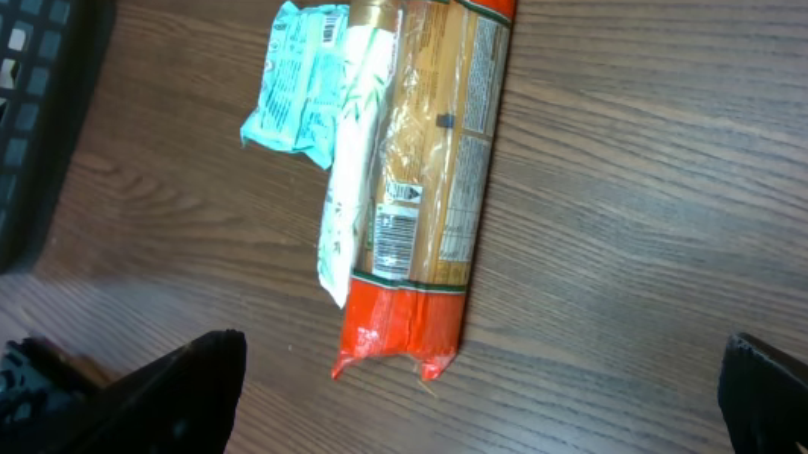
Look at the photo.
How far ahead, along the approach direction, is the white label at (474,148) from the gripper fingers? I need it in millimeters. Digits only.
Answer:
231
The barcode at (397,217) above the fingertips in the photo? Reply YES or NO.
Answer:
YES
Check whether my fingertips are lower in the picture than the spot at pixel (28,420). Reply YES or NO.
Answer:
NO
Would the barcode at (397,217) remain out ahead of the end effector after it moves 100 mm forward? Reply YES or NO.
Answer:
YES
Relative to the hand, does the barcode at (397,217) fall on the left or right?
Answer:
left
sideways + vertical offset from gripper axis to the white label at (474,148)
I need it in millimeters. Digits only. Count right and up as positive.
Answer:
[-4, -45]
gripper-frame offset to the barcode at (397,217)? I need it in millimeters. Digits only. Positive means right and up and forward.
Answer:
[-51, -77, 194]
